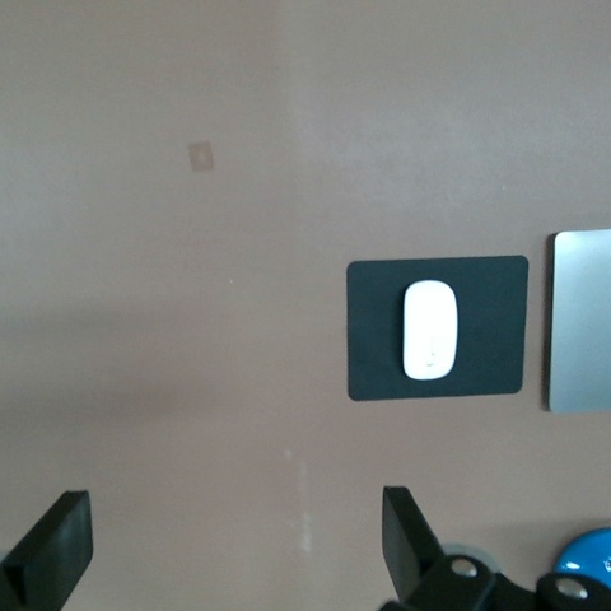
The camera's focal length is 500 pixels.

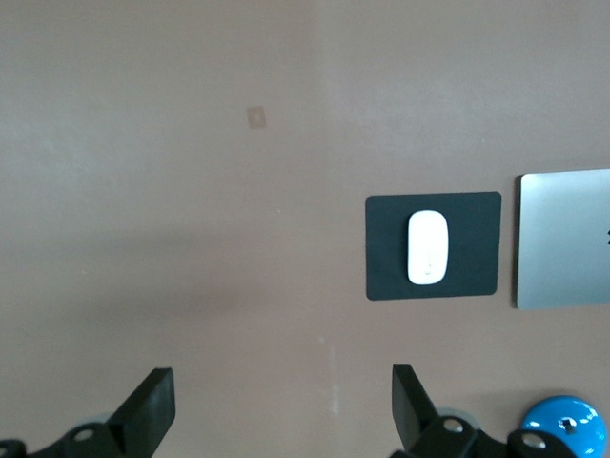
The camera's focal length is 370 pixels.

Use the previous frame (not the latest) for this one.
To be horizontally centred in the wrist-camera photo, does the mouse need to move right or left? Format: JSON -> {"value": "left"}
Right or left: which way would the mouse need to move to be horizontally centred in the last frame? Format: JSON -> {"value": "left"}
